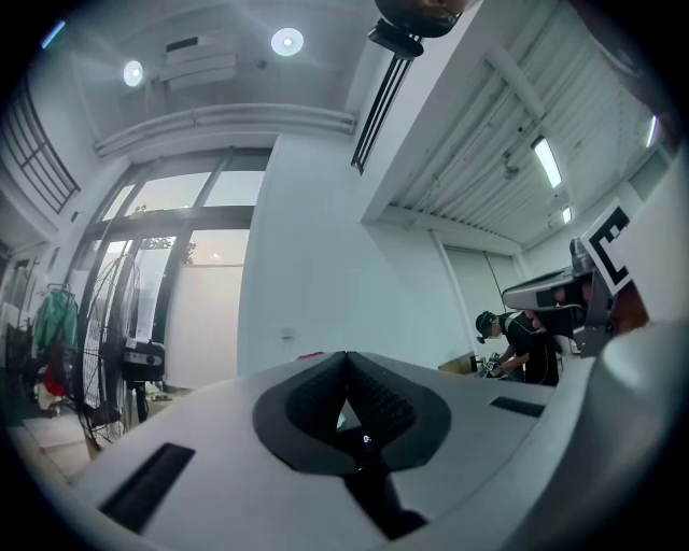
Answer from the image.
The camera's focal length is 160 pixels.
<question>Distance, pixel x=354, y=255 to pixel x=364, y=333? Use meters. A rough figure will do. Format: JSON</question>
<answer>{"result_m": 0.8}</answer>
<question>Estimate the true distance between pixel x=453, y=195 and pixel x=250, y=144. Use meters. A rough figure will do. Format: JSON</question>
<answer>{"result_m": 4.0}</answer>
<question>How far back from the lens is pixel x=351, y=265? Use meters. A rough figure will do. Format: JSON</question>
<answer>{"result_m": 1.7}</answer>
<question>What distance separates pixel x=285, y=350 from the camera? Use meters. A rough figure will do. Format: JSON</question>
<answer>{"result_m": 1.2}</answer>
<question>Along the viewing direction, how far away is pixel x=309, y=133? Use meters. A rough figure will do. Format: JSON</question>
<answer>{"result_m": 2.8}</answer>
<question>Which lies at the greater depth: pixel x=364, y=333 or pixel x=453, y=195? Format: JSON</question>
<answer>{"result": "pixel x=453, y=195"}</answer>
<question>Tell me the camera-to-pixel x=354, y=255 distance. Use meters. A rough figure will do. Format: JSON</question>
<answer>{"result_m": 1.7}</answer>
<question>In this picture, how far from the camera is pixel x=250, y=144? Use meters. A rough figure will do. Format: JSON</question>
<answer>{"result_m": 2.6}</answer>
